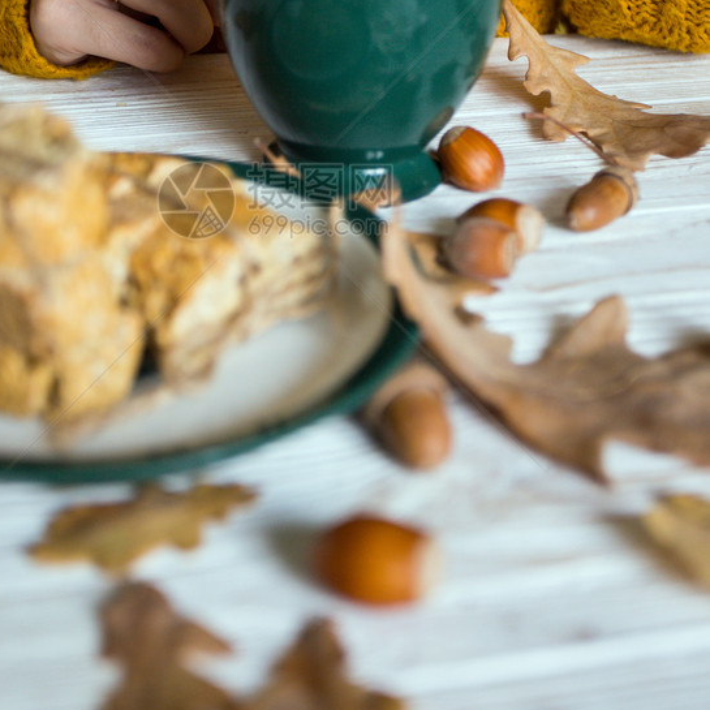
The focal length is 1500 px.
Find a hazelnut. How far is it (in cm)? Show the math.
Location: (377, 560)
Edge pixels: (315, 553), (437, 568)
Size in the image = √((437 − 315)² + (568 − 553)²) = 123 px
Actual size ≈ 2.5 cm
Distance from the camera = focal length × actual size / size in the image = 1500 × 2.5 / 123 = 30.5 cm
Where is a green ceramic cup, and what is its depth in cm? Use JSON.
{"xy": [358, 24], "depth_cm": 41.9}
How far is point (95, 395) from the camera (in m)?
0.333
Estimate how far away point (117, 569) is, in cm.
31.6
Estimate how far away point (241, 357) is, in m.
0.351
